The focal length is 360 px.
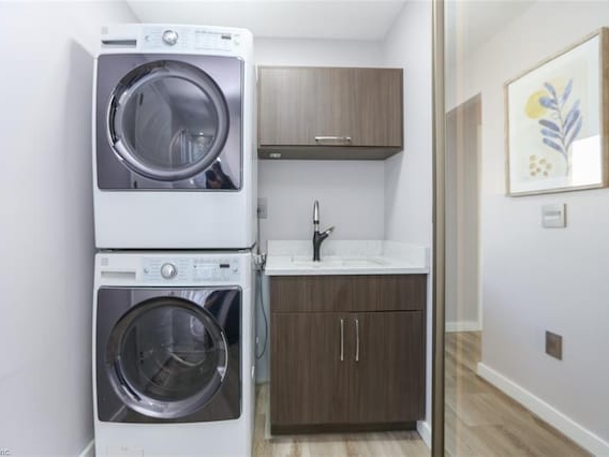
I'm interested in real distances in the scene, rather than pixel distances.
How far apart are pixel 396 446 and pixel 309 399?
1.59 ft

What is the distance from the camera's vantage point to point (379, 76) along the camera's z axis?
2128 millimetres

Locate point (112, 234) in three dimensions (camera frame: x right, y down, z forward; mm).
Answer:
(-790, 24, 1502)

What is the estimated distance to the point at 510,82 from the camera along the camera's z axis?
1.27 meters

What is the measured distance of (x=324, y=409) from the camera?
70.1 inches

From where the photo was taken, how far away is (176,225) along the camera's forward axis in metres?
1.51

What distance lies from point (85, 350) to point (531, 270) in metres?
1.82

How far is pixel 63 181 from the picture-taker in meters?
1.46

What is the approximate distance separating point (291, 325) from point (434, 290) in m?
0.72

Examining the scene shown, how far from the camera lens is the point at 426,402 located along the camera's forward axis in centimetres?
180

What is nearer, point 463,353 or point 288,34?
point 463,353

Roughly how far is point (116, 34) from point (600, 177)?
1.81m

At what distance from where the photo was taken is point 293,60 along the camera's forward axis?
2.50 metres

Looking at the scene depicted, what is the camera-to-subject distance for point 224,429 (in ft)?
4.98

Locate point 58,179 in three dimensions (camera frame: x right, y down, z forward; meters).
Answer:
(-0.96, -0.19, 1.43)

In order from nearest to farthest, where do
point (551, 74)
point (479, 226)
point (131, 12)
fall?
point (551, 74)
point (479, 226)
point (131, 12)

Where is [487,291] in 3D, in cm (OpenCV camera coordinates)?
(73, 25, 142)

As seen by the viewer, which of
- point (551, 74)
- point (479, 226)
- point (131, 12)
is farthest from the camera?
point (131, 12)

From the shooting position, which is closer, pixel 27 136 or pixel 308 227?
pixel 27 136

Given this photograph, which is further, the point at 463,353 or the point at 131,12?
the point at 131,12

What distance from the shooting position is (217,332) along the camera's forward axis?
1491mm

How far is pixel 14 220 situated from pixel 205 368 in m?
0.88

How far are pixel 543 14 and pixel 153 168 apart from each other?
1507mm
